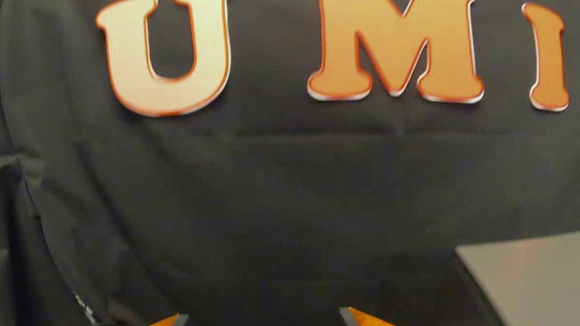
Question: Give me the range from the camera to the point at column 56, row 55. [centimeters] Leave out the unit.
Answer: 57.3

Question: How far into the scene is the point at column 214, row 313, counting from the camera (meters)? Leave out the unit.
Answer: 0.761

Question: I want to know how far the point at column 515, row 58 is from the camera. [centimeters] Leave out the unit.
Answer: 50.9

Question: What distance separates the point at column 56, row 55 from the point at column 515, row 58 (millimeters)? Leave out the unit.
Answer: 1043

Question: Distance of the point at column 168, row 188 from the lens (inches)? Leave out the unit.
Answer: 26.1

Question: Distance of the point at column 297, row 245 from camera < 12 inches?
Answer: nope

